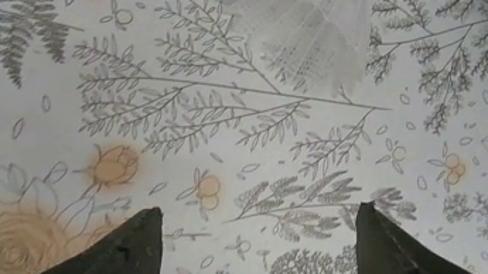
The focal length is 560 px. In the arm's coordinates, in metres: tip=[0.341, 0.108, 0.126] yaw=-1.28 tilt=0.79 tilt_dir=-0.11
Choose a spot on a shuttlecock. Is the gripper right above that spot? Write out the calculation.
Shuttlecock: at (301, 17)
Going straight down, the gripper lands at: (171, 155)
Error right in the picture ≈ 0.064 m
Error up in the picture ≈ 0.063 m
Picture right, in the arm's axes = (cos(yaw), sin(yaw)) = (cos(-1.28), sin(-1.28)) = (0.287, -0.958)
Picture up, in the arm's axes = (-sin(yaw), cos(yaw)) = (0.958, 0.287)
Move = error right × picture right + error up × picture up = 0.064 × (0.287, -0.958) + 0.063 × (0.958, 0.287) = (0.079, -0.043) m
Target = tip + move = (0.341, 0.108) + (0.079, -0.043) = (0.420, 0.065) m
Distance to move = √(0.079² + (-0.043)²) = 0.090 m
Lined up (within 0.02 m)? 0.090 ≥ 0.02, so no
